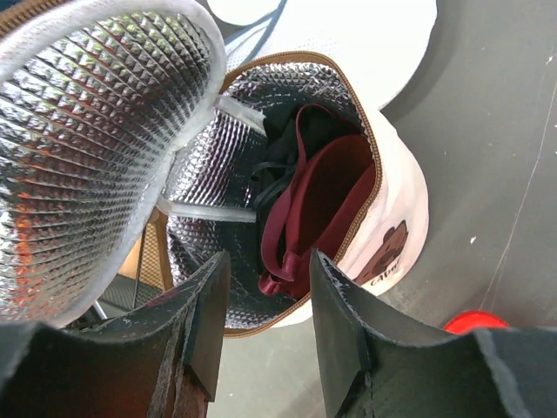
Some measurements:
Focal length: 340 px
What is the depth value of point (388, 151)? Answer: Close to 17.2 cm.
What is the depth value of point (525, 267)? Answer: Close to 26.4 cm.
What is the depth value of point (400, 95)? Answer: Close to 32.2 cm.
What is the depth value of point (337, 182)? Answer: Close to 23.2 cm.
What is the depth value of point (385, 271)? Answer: Close to 24.5 cm.
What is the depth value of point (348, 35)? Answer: Close to 30.1 cm.
